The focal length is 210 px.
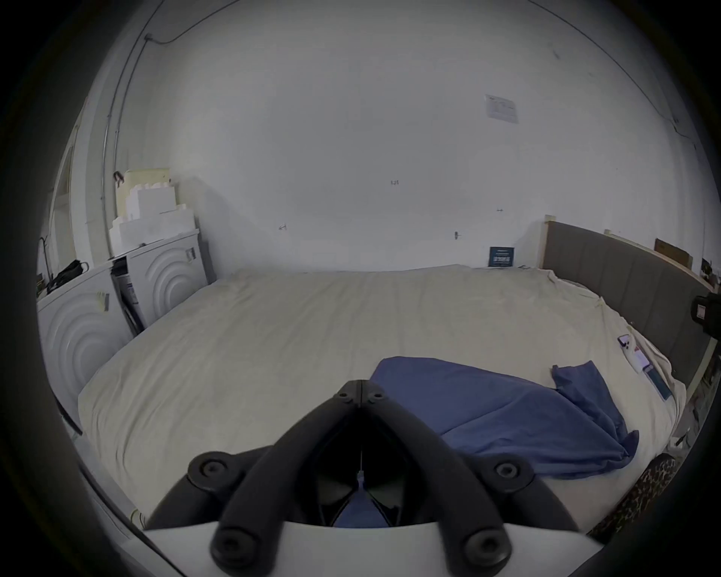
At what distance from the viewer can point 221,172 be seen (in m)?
1.046

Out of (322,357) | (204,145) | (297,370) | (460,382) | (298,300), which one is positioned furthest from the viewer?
(204,145)

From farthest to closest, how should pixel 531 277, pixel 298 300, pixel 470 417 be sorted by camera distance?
pixel 531 277
pixel 298 300
pixel 470 417

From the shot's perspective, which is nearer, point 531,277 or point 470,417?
point 470,417

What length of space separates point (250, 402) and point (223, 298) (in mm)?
677

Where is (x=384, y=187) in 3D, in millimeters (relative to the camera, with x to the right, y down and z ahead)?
(122, -533, 1033)

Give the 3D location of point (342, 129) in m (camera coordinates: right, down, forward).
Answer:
(-0.098, -0.847, 0.924)

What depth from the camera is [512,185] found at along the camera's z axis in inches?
36.66

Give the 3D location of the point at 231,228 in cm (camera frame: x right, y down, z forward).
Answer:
(-85.0, -39.4, 119.1)

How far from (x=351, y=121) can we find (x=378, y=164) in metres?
0.291

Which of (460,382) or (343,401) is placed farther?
(460,382)

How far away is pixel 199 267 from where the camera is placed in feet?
3.672

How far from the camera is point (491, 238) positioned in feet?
3.508

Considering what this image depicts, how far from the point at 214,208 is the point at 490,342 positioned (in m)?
1.633

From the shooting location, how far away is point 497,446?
0.791ft

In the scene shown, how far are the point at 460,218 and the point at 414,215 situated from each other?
25.9cm

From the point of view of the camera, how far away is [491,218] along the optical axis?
3.367ft

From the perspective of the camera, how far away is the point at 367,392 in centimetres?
9.4

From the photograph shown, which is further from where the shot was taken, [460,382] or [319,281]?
[319,281]

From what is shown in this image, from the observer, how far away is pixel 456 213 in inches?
41.13

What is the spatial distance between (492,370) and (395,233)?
2.872 feet

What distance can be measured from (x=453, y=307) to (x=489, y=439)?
48.1 cm

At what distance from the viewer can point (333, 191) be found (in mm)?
1063
